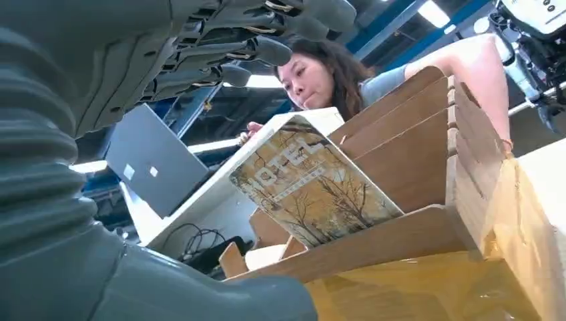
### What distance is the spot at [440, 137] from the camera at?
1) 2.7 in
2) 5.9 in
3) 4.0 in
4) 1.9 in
2) 5.9 in

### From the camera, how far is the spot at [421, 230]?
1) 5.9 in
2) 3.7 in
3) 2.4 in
2) 3.7 in

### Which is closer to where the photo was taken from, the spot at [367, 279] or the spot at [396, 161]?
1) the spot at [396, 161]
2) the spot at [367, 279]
2) the spot at [367, 279]

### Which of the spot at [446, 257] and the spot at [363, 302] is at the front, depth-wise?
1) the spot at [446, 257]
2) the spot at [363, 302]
1) the spot at [446, 257]

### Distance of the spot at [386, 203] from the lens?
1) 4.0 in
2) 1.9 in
1) 4.0 in

